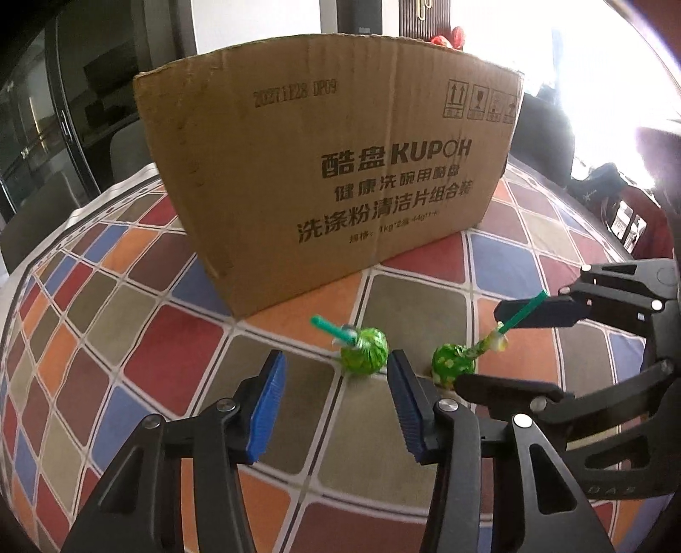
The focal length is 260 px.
The distance from the camera to the checkered tablecloth near 161,353 is 14.7 cm.
In this image, the depth of pixel 329,487 is roughly 10.1 cm.
Pixel 465,409 and the checkered tablecloth near 161,353 are 17.9 cm apart.
Taking depth into account, pixel 435,450 and pixel 468,232 are 20.2 cm apart.
The camera sees pixel 533,413 at a depth of 6.7 cm.
The camera is separated from pixel 468,232 by 21.2 cm.
Taking depth into account, pixel 525,302 and pixel 281,214 are 13.6 cm apart.
